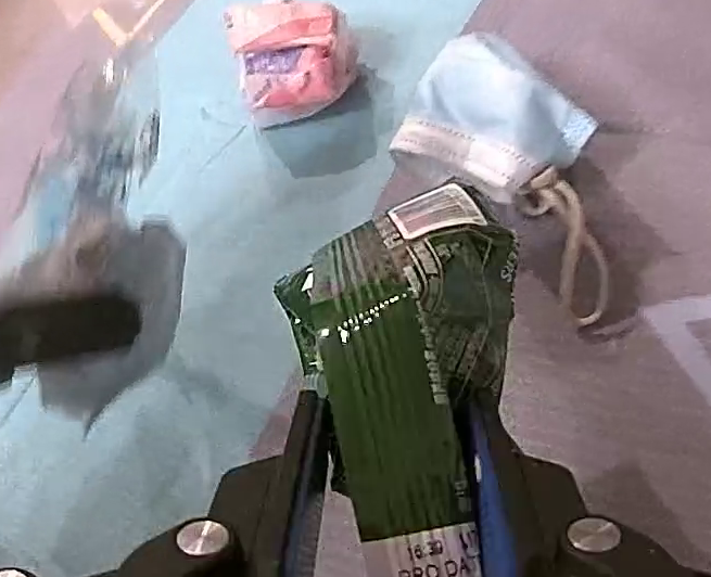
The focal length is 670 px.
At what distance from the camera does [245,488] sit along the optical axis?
0.10m

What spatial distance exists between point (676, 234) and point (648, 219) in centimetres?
1.3

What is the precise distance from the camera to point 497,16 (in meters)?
0.32

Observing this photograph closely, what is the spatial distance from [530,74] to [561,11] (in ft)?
0.38

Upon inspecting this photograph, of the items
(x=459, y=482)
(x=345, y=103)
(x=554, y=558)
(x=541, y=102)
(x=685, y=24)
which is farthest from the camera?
(x=345, y=103)

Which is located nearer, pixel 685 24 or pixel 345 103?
pixel 685 24

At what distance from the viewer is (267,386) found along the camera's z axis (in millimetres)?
252

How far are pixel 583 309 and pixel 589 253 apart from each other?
2.3 centimetres

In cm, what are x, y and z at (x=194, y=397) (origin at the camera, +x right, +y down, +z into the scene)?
(-6.5, 4.4, 26.1)

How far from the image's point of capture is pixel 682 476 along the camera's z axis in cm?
17.8

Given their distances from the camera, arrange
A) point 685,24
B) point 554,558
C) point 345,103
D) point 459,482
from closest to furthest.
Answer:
point 554,558 < point 459,482 < point 685,24 < point 345,103

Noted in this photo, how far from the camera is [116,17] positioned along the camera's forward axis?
1.739 ft

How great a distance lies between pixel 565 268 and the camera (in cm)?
22.8

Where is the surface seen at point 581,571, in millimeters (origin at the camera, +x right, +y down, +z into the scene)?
(27, 35, 74)

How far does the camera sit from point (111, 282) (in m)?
0.17

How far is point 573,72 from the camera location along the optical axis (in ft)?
0.93

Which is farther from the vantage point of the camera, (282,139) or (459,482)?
(282,139)

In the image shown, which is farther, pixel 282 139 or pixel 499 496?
pixel 282 139

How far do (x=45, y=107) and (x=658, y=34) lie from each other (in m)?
0.44

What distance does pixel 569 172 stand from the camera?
0.829 feet

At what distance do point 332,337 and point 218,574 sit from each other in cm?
5.2

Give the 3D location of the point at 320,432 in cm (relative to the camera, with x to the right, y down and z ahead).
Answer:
(-0.6, 2.4, 11.2)

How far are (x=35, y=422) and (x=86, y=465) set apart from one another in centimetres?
4.6
